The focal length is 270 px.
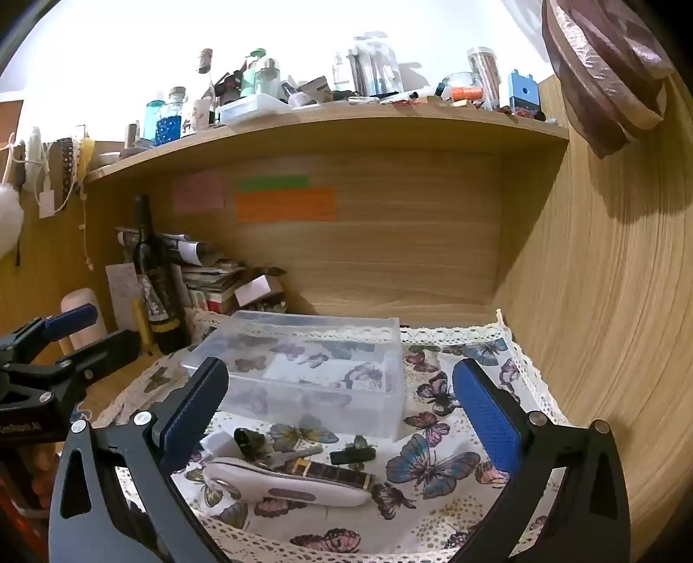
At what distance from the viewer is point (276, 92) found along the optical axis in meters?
0.33

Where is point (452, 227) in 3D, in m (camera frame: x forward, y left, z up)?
(0.455, -0.208, 0.112)

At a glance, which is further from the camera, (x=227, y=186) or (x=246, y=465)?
(x=227, y=186)

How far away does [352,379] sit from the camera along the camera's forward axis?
363 millimetres

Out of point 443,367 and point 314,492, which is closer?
point 314,492

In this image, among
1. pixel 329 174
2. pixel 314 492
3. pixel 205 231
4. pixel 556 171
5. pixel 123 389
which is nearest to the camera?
pixel 314 492

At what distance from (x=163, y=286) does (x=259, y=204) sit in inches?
9.56

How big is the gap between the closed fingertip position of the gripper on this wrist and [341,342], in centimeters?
33.5

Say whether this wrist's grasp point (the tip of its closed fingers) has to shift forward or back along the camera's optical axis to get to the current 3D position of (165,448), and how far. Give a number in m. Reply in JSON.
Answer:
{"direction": "back", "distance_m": 0.077}

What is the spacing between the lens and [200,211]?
0.52 meters

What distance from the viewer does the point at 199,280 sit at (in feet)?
1.42

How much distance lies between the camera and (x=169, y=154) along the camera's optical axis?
281 mm

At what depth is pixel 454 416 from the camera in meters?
0.28

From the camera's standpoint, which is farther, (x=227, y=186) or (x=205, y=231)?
(x=205, y=231)

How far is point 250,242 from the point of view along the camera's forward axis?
525 mm

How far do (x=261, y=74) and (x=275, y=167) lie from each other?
18.9cm

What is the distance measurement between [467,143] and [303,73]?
13.17 inches

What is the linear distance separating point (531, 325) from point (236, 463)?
409mm

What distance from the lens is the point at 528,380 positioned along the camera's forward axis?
0.30m

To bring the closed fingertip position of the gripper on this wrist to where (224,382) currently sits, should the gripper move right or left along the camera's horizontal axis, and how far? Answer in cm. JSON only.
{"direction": "left", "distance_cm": 4.8}

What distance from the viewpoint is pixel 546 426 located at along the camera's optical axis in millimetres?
54

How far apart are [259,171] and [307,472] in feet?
1.63

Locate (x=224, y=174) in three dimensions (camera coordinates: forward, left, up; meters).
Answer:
(0.480, 0.238, 0.234)

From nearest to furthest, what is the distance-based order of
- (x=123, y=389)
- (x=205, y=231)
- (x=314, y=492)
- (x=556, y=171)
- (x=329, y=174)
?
(x=314, y=492)
(x=556, y=171)
(x=123, y=389)
(x=329, y=174)
(x=205, y=231)

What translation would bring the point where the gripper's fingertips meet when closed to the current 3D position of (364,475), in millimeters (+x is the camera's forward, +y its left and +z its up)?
(78, -22, -141)

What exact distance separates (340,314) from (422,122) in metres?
0.40

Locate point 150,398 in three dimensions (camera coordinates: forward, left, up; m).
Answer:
(0.290, 0.272, -0.159)
